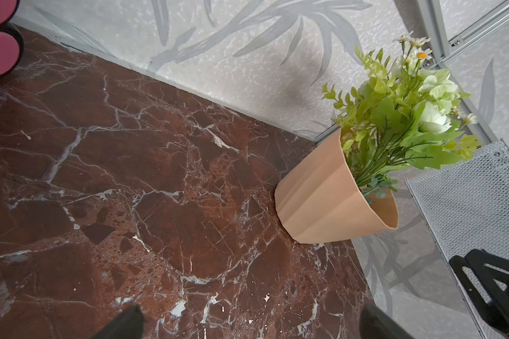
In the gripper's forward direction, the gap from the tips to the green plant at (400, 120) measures 0.251 m.
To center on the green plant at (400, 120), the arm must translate right.
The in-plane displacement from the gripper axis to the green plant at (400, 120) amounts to 0.212 m right and 0.036 m up.
